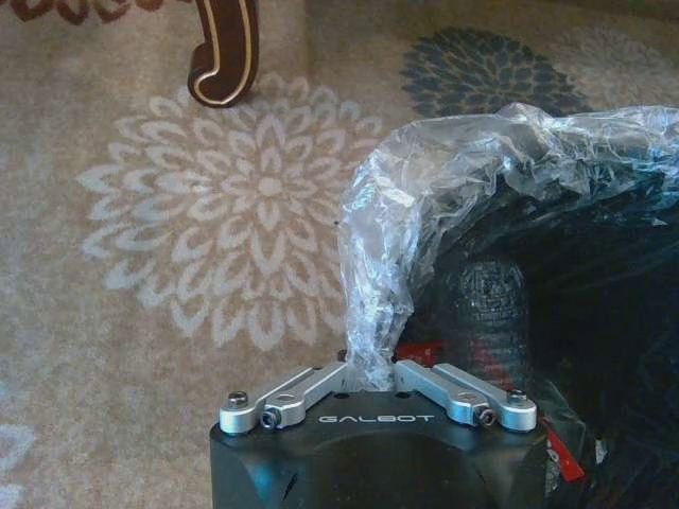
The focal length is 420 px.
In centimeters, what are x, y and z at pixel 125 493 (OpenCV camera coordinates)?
(-19.5, 21.1, 37.7)

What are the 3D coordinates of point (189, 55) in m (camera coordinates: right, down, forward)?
(-0.239, -0.324, 0.656)

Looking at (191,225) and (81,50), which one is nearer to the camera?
(191,225)

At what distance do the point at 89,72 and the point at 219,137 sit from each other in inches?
8.40

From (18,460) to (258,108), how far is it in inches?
20.11

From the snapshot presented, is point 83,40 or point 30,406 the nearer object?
point 30,406

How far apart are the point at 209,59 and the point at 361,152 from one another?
0.243 m

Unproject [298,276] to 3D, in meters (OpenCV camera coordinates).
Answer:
(-0.052, 0.019, 0.516)

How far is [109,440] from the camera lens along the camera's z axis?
1.291 ft

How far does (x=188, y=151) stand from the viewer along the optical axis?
569mm

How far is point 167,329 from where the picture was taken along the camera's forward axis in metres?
0.453

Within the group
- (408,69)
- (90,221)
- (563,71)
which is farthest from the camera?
(563,71)

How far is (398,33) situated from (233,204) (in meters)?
0.501

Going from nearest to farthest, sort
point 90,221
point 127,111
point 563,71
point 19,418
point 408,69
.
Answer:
point 19,418 → point 90,221 → point 127,111 → point 408,69 → point 563,71

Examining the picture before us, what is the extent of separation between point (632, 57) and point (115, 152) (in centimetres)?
106.0

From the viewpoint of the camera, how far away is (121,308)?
453 millimetres

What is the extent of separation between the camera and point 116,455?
389mm

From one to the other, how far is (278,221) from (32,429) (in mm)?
334

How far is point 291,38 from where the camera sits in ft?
2.365

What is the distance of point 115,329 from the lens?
1.448ft

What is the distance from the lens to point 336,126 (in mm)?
646

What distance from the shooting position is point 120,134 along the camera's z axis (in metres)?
0.559

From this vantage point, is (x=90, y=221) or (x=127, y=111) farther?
(x=127, y=111)
